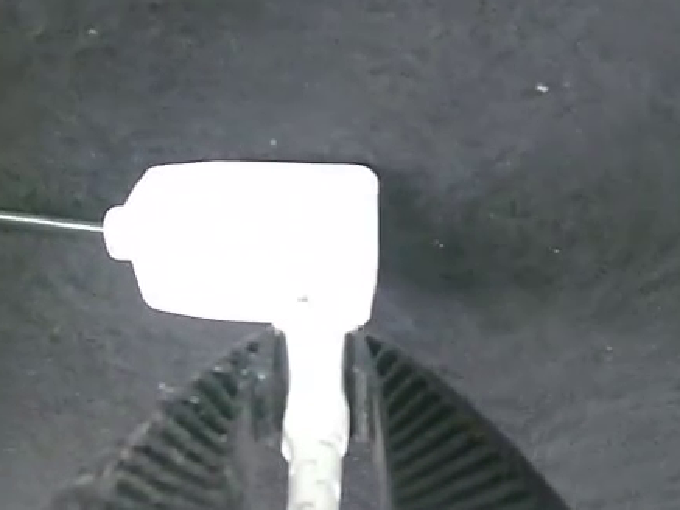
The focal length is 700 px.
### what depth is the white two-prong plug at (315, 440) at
0.121 metres.

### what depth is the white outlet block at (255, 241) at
0.137 metres.

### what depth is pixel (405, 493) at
0.092 metres.

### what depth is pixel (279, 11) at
0.128 metres.

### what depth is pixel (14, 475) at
0.224 metres.

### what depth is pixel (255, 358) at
0.122 metres.

